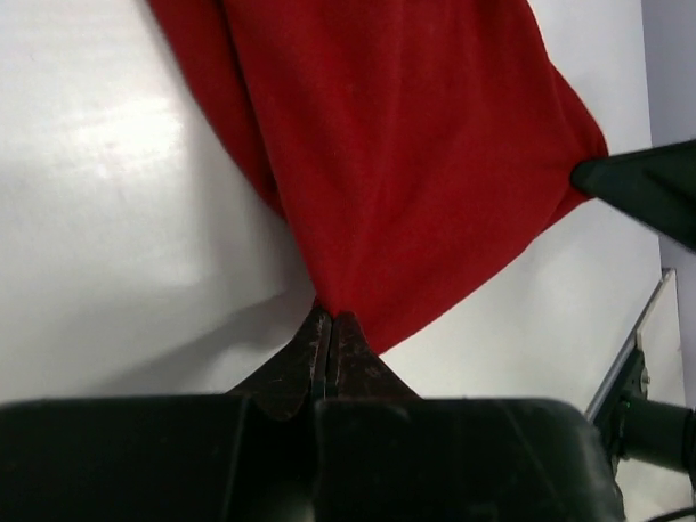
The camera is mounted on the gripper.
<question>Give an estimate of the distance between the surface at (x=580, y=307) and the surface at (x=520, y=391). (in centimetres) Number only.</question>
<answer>12.3</answer>
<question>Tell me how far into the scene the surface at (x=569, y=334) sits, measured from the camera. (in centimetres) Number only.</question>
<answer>37.3</answer>
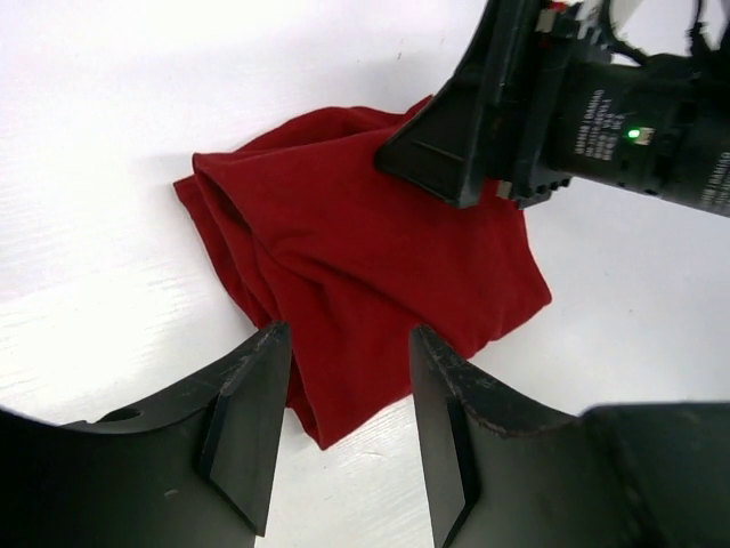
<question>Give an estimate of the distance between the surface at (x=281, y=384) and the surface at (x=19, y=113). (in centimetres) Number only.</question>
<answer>23.8</answer>
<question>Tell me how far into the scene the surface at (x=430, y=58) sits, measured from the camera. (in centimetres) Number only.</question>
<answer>35.3</answer>
